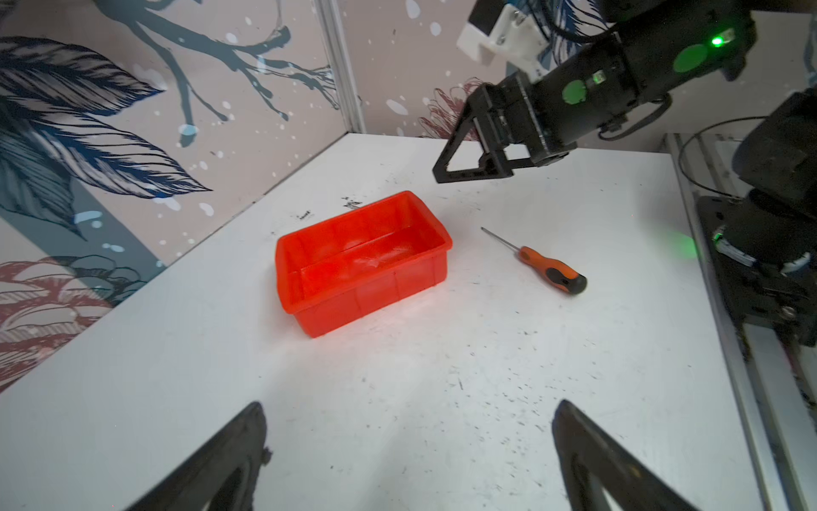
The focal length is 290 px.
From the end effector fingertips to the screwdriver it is 0.281 m.
